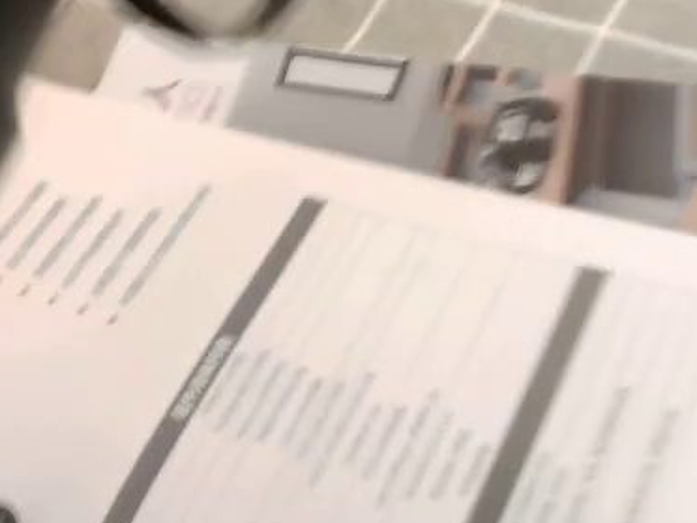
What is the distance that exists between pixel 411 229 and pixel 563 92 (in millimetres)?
80

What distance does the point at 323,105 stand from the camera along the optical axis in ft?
1.338

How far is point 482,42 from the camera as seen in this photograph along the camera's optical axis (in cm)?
44.9

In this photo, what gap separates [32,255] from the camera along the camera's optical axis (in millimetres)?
383

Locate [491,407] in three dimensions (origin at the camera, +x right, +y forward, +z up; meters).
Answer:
(0.040, 0.312, -0.041)

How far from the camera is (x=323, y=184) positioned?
37.4 cm

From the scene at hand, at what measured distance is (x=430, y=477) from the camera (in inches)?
12.01

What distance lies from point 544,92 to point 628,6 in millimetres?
75

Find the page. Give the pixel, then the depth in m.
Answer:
(338, 448), 0.319 m

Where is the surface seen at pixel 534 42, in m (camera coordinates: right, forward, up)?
(0.072, 0.442, 0.085)

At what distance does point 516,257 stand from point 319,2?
194 mm

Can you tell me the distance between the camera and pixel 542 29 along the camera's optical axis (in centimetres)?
44.6

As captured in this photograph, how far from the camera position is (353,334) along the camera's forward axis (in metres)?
0.337

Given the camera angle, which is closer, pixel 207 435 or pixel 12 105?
pixel 12 105

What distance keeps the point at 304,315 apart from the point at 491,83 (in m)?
0.115

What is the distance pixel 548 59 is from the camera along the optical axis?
43.5 cm

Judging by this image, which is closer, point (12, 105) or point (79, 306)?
point (12, 105)

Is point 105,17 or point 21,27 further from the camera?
point 105,17
